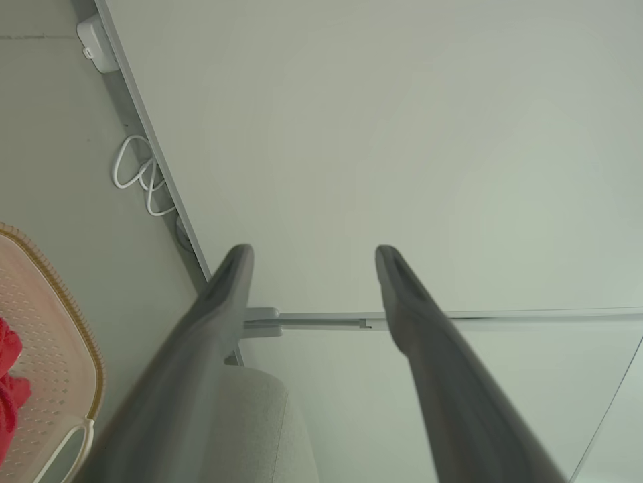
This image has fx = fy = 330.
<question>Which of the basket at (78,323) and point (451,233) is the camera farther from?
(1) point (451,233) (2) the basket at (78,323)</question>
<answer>(1)</answer>
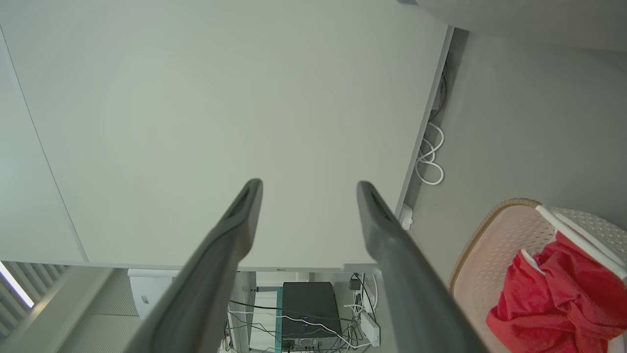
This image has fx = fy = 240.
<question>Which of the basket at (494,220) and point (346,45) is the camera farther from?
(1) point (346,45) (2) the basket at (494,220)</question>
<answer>(1)</answer>
